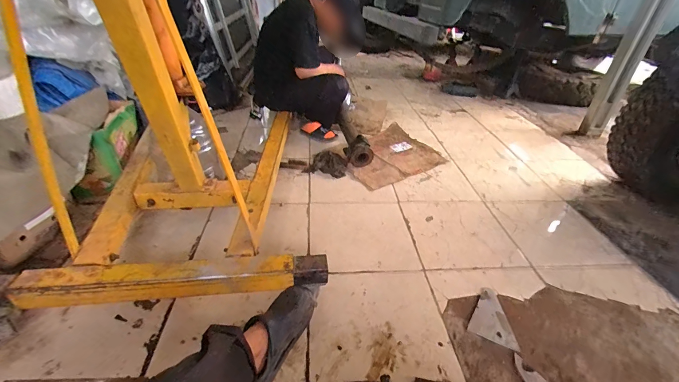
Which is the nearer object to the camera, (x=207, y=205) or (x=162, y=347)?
(x=162, y=347)

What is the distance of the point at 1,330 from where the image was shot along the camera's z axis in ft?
2.683

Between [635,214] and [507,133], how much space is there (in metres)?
0.892

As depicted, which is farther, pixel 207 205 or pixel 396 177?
pixel 396 177

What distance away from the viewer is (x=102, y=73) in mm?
1582

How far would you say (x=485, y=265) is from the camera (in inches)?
44.95

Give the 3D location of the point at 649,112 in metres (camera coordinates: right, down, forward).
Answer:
(1.340, -0.340, 1.384)

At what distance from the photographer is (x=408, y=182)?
5.159ft

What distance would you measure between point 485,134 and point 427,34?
2.484 ft

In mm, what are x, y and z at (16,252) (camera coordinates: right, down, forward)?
(-997, 191, 988)

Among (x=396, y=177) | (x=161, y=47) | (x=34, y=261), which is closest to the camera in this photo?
(x=161, y=47)

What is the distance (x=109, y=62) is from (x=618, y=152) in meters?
2.514

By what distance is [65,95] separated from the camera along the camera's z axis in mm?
1429

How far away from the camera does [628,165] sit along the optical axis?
4.906 ft

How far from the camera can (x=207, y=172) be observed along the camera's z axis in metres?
1.267

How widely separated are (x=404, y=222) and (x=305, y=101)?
105.4cm

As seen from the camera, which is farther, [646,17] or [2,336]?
[646,17]

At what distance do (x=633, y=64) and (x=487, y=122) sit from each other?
32.66 inches

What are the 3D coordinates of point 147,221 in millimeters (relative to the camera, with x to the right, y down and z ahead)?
(-693, 111, 1154)

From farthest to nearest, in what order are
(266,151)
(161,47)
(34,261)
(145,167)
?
(266,151) > (145,167) > (34,261) > (161,47)

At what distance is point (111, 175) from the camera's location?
52.92 inches

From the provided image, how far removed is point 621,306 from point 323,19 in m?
1.789

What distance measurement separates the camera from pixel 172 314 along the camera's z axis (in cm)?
88.9
